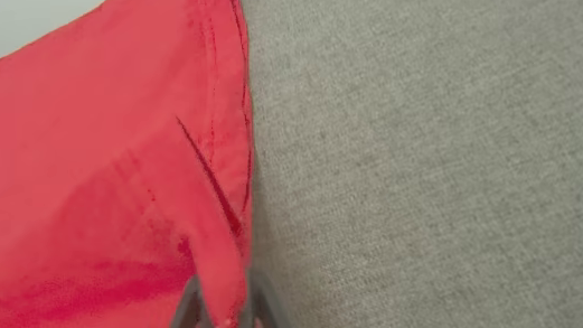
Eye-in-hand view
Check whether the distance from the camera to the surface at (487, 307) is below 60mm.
no
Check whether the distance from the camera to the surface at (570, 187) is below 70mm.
no
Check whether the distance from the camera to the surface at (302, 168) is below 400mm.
yes
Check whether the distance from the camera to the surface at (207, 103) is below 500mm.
yes
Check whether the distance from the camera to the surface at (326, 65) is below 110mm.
no
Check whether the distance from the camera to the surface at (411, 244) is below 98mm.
no
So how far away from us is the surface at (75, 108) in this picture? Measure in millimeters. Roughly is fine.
269mm
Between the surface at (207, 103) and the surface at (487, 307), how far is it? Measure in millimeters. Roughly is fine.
140mm
